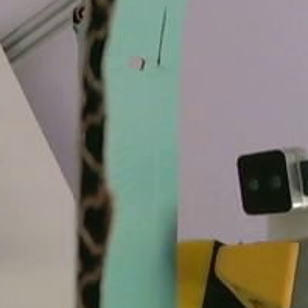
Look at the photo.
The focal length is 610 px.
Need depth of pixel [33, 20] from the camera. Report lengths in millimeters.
Approx. 905mm
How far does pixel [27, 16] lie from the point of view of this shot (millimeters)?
Approx. 897mm
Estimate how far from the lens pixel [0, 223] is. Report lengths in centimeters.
Approx. 62.8cm
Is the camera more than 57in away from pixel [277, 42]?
No
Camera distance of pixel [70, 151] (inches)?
Approx. 35.5in
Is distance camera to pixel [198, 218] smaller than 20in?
No
